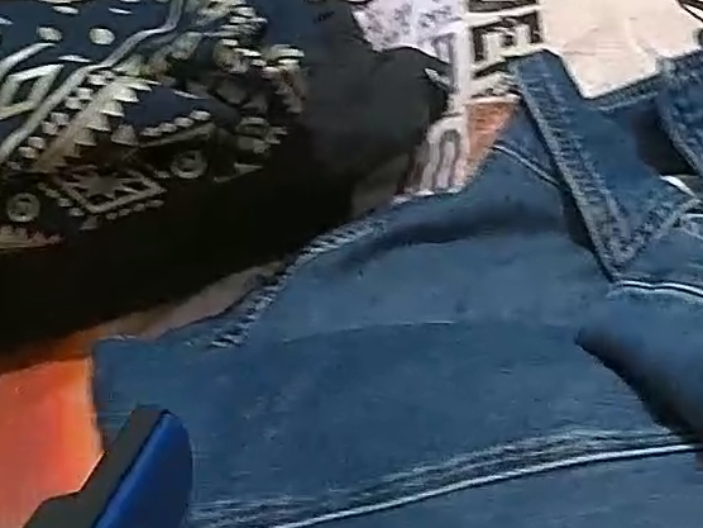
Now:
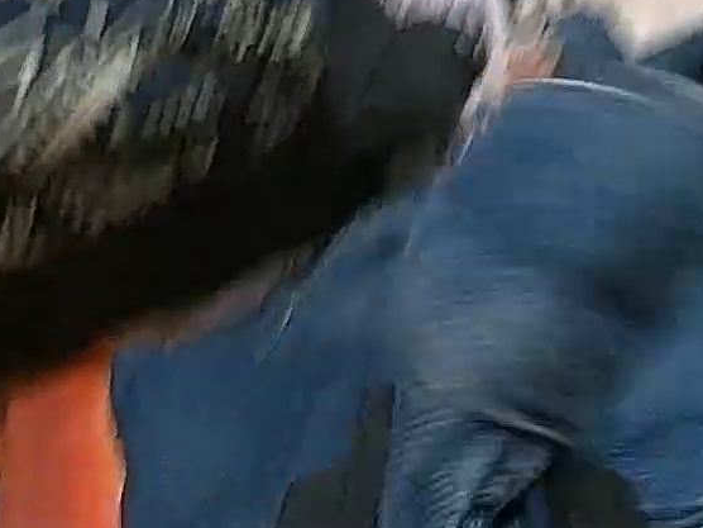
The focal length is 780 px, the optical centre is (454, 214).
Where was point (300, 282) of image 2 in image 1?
[269, 289]
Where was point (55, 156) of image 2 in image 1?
[60, 153]
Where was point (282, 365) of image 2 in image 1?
[251, 360]
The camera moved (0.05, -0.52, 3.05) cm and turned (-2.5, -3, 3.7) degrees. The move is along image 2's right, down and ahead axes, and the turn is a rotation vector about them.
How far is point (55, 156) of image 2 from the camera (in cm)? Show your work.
Same point in image 1: (60, 153)
Lens distortion: too large to triangulate
Depth ≈ 21.7 cm
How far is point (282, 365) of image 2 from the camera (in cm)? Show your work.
Same point in image 1: (251, 360)
Lens distortion: too large to triangulate
Depth ≈ 27.0 cm
